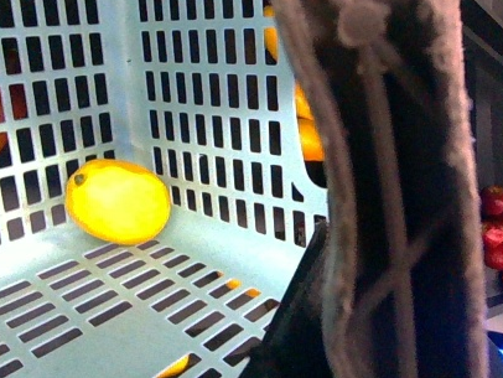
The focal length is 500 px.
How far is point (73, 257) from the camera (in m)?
0.317
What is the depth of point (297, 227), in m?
0.290
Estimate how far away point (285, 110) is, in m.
0.274
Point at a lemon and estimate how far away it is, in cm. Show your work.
Position in the image: (119, 201)
Endpoints: (64, 194), (170, 209)
Size in the image = √((170 − 64)² + (209 − 194)²) = 107 px
Physical size ≈ 6.7 cm
Depth = focal length × physical size ÷ size in the image = 500 × 6.7 ÷ 107 = 31.3 cm
